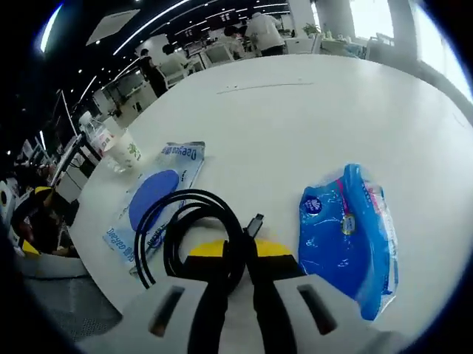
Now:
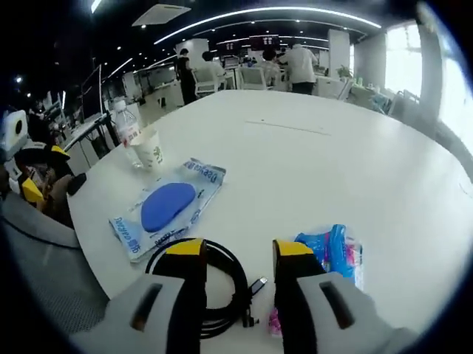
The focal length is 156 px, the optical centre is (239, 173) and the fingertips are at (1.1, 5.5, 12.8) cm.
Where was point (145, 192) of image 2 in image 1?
[129, 194]
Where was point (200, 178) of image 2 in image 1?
[180, 160]
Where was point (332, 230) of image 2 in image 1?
[345, 173]
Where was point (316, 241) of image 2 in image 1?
[329, 192]
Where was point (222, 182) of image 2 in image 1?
[203, 156]
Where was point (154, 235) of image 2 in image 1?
[146, 236]
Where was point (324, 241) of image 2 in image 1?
[339, 190]
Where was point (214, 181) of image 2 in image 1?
[195, 157]
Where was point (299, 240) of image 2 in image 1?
[306, 198]
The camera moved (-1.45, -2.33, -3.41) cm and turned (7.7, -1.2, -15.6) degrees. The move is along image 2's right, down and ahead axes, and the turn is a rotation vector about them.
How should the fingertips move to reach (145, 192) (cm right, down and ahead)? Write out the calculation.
In image 1: (129, 194)
Lens distortion: too large to triangulate
Estimated depth ≈ 26.4 cm
Right of the camera ≈ -18.2 cm
Down from the camera ≈ 3.7 cm
Offset = (right, down, depth) − fingertips = (-18.2, 3.7, 26.4) − (1.1, 5.5, 12.8) = (-19.3, -1.8, 13.6) cm
Between the fingers? no
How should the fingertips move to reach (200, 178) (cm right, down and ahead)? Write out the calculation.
In image 1: (180, 160)
Lens distortion: too large to triangulate
Estimated depth ≈ 27.8 cm
Right of the camera = (x − centre x) × depth ÷ focal length = (200 − 239) × 27.8 ÷ 156 = -7.0 cm
Down from the camera = (y − centre y) × depth ÷ focal length = (178 − 173) × 27.8 ÷ 156 = 0.9 cm
Offset = (right, down, depth) − fingertips = (-7.0, 0.9, 27.8) − (1.1, 5.5, 12.8) = (-8.1, -4.6, 15.0) cm
Between the fingers? no
